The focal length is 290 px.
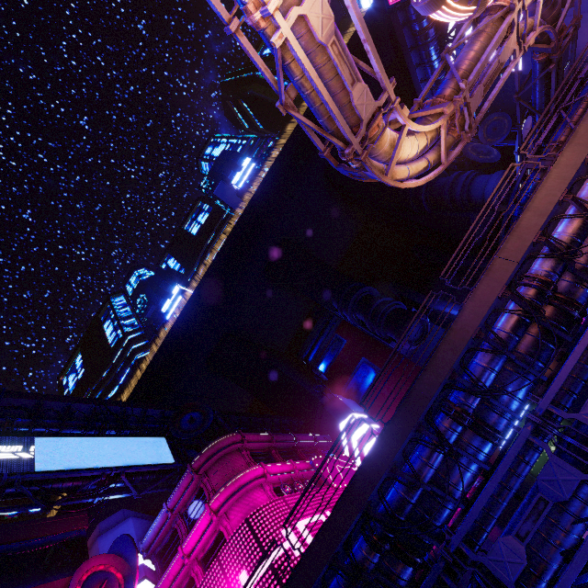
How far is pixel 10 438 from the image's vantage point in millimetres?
25281

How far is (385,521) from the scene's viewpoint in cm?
930

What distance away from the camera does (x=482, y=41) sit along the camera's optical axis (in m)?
13.2

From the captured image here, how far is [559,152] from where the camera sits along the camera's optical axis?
969 cm

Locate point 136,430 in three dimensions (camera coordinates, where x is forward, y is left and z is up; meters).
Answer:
(34.72, 18.61, -16.11)

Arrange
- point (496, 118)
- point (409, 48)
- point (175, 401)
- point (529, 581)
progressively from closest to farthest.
point (529, 581) < point (496, 118) < point (409, 48) < point (175, 401)

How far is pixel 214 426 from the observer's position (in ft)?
112

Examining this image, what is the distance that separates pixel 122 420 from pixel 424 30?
58183 millimetres

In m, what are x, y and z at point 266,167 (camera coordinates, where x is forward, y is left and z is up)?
(72.94, 6.72, 31.34)

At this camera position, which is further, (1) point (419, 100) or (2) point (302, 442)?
(2) point (302, 442)

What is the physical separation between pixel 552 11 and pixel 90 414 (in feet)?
159

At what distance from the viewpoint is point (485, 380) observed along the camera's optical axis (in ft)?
31.1

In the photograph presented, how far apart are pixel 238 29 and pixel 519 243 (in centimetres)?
1053

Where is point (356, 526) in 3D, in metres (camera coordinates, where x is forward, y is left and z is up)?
(9.77, -2.06, -7.74)

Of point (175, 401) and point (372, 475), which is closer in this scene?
point (372, 475)

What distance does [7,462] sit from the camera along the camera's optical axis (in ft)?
76.9

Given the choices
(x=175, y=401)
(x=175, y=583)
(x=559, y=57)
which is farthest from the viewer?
(x=175, y=401)

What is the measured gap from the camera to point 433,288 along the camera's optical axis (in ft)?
207

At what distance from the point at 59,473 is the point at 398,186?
33959 mm

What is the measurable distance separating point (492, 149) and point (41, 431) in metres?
60.6

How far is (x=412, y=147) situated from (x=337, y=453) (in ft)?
149

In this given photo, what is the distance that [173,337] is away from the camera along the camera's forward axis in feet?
224

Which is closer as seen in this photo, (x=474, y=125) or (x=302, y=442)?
(x=474, y=125)
